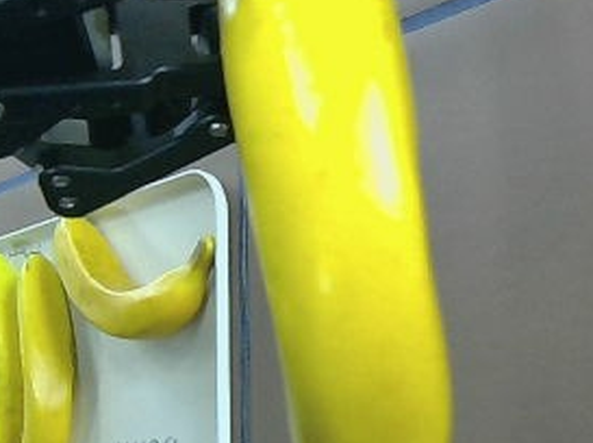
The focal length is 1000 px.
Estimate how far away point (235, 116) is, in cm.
23.4
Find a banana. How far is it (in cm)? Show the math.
Location: (316, 74)
Opposite edges: (260, 251), (423, 224)
Span in the image = √((423 − 260)² + (251 − 224)²) = 165 px
True span ≈ 3.8 cm
Distance from the camera = focal length × true span / span in the image = 1000 × 3.8 / 165 = 23.0 cm
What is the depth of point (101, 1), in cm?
22.3
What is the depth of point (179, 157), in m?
0.26
